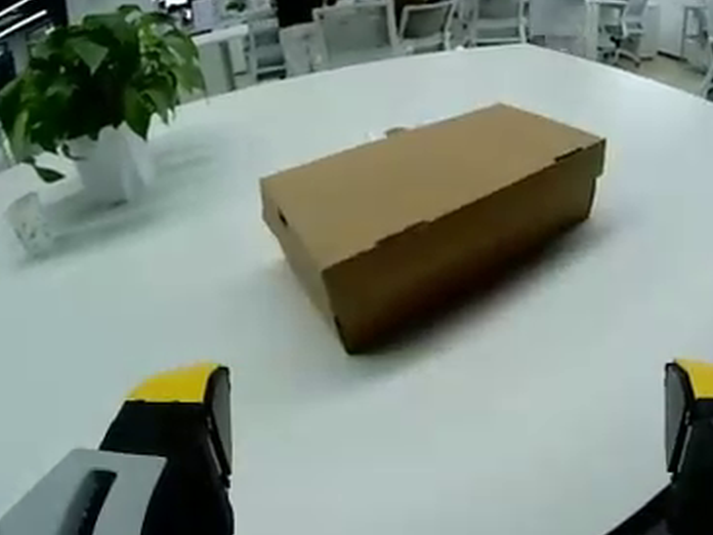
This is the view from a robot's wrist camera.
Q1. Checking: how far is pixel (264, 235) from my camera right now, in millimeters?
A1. 466 mm

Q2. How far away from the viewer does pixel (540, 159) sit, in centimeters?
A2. 31.8 cm

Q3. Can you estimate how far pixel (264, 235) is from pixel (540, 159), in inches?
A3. 12.0 in

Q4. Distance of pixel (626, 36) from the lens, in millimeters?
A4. 3348 mm

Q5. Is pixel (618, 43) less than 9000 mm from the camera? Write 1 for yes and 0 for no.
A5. 1

